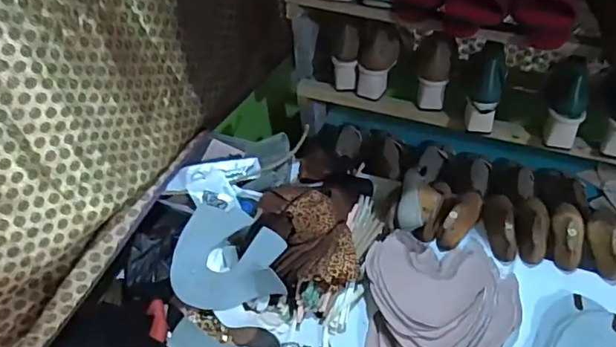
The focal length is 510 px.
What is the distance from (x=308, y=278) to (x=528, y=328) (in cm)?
33.1

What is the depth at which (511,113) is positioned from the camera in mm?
1217

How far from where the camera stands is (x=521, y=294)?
2.550ft

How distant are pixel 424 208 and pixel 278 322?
11.65 inches

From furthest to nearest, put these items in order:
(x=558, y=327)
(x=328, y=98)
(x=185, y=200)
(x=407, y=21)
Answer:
(x=328, y=98) > (x=185, y=200) > (x=407, y=21) > (x=558, y=327)

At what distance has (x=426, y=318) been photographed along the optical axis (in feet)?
2.340

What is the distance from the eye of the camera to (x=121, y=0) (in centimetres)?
76.9

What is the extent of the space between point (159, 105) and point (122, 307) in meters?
0.348

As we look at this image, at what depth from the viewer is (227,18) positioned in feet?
3.485

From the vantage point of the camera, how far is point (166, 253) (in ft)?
2.595

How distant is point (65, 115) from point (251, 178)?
33.2 cm

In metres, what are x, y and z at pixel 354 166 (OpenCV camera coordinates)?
(0.096, -0.015, 1.029)

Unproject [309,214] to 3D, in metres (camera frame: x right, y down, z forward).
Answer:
(0.003, 0.068, 0.844)

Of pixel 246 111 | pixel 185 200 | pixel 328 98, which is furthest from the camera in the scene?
pixel 246 111

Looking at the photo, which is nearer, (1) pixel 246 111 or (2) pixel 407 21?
(2) pixel 407 21

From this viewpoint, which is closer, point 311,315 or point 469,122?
point 311,315

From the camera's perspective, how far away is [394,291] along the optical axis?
2.480 ft

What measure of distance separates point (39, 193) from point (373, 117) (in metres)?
0.818

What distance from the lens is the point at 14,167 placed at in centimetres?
66.2

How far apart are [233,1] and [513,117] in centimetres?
70.6

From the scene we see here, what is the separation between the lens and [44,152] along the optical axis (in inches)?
27.63

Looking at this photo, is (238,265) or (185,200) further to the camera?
(185,200)

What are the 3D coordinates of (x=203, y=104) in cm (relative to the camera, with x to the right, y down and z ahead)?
(-20.5, -13.7, 100.4)
